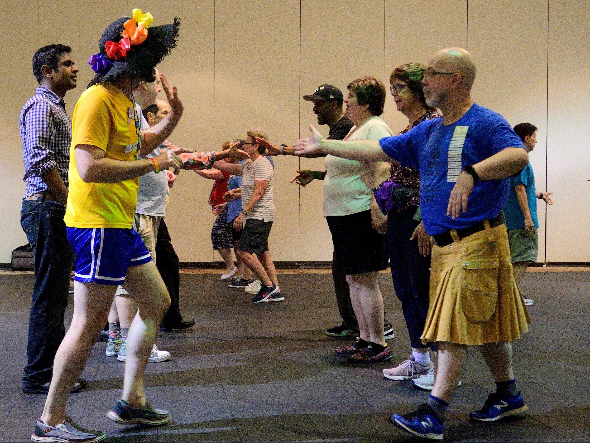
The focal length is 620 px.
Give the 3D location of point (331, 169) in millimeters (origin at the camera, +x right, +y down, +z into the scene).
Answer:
(205, -288, 3450)

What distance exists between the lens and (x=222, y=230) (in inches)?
269

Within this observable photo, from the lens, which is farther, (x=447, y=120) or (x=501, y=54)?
(x=501, y=54)

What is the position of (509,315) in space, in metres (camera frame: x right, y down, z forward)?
(0.81, 0.35, 2.33)

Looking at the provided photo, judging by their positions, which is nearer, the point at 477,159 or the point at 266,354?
the point at 477,159

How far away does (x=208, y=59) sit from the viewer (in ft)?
27.5

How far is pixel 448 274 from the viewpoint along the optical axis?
7.60 ft

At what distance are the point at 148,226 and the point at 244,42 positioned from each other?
5467 mm

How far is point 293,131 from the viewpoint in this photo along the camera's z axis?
8.57 m

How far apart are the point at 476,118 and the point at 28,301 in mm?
4668

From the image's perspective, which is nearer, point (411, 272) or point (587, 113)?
point (411, 272)

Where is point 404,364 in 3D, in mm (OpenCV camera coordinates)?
(556, 727, 3130)

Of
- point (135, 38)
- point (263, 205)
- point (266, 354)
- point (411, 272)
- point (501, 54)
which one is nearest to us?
point (135, 38)

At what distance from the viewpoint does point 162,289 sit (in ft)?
7.81

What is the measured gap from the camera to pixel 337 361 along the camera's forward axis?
11.5 ft

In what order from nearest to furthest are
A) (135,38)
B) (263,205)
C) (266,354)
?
(135,38) < (266,354) < (263,205)

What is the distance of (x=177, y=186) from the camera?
8.42 meters

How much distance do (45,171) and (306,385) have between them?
5.18ft

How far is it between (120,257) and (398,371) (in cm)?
160

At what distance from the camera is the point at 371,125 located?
131 inches

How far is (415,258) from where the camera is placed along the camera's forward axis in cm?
290

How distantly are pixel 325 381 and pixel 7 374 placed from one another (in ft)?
5.37

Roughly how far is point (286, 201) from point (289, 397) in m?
5.87
